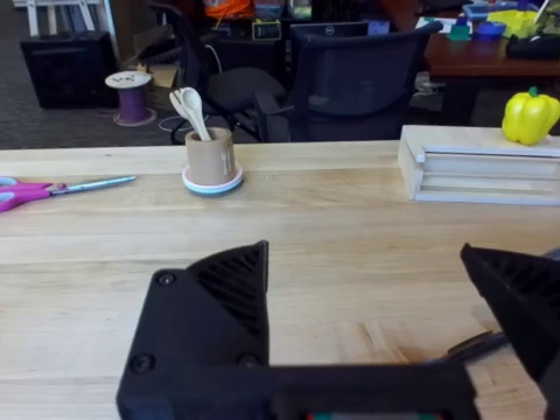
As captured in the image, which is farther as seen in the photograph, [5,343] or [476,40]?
[476,40]

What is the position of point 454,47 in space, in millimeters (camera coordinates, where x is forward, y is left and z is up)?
(1584, -643, 600)

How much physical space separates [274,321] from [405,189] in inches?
9.72

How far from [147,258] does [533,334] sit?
0.362 metres

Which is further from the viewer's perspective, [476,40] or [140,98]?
[140,98]

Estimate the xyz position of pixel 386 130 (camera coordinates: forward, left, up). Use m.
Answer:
(1.600, -0.399, 0.299)

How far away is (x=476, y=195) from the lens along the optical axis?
49.7 cm

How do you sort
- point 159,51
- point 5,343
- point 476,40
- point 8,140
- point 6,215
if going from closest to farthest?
point 5,343 < point 6,215 < point 476,40 < point 8,140 < point 159,51

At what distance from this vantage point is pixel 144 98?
8.415 feet

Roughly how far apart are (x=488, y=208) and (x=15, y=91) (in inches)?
133.33

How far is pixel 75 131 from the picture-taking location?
248.7 centimetres

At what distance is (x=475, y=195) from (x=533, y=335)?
403 millimetres

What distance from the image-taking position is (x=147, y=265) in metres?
0.416

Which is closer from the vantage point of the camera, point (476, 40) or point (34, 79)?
point (476, 40)

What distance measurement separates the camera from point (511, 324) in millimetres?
140

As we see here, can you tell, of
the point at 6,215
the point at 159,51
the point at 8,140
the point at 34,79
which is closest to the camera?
the point at 6,215

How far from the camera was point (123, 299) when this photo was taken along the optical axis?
381 millimetres

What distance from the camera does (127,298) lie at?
1.255ft

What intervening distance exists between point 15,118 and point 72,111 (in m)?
0.340

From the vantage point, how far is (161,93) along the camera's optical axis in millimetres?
2907

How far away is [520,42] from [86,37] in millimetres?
2521

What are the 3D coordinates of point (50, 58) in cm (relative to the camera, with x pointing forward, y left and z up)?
(273.8, 148.5, 97.8)

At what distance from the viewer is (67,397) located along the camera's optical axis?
1.016 ft
